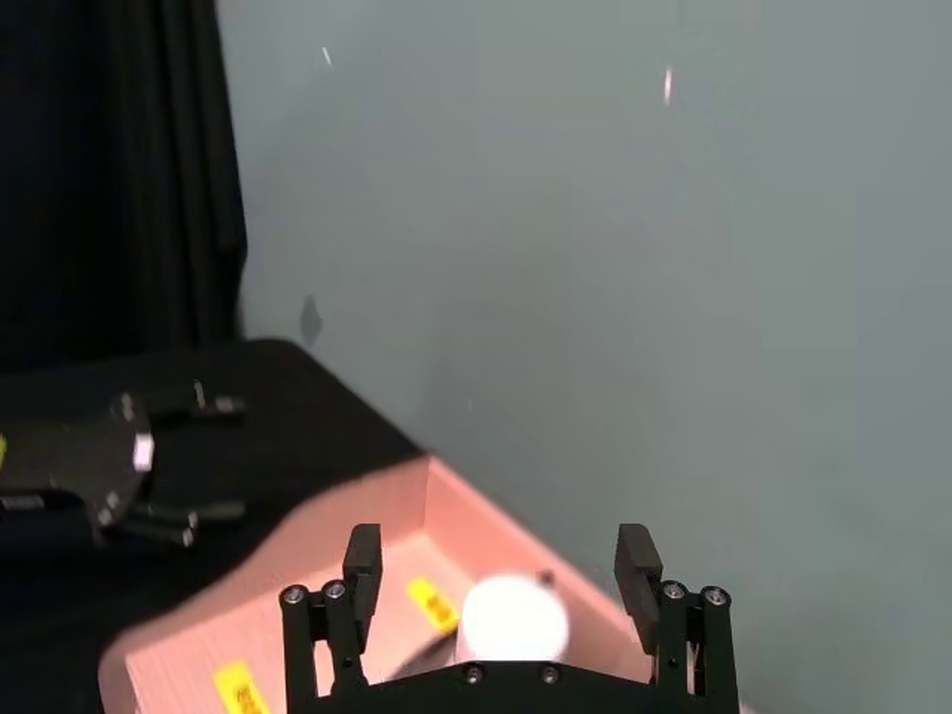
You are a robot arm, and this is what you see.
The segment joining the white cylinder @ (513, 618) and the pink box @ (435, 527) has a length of 18.4 cm.
